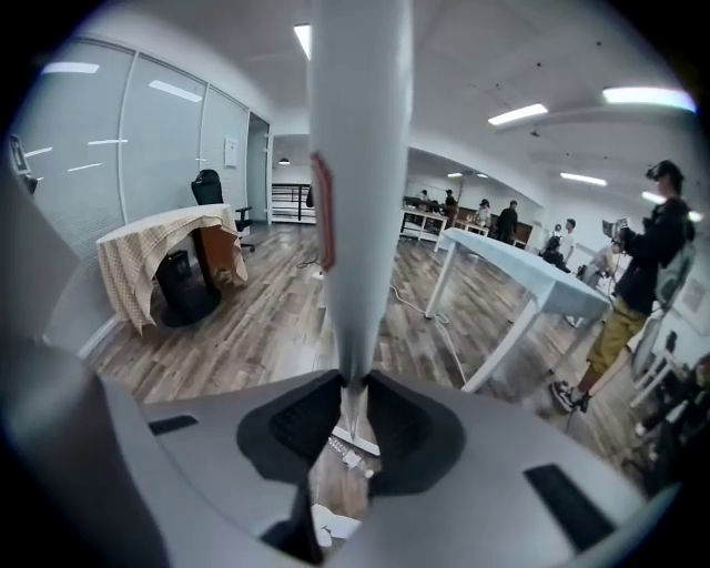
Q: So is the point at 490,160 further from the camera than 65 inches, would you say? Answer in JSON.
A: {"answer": true}
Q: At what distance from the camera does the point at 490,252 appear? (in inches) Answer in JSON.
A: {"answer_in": 27.2}
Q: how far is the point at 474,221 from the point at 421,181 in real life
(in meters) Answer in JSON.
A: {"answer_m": 2.105}
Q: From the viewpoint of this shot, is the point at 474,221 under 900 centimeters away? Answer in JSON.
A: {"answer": true}
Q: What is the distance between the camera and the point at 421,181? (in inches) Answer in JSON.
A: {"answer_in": 182.1}
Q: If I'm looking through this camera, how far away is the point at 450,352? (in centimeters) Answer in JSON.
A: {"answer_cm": 104.0}
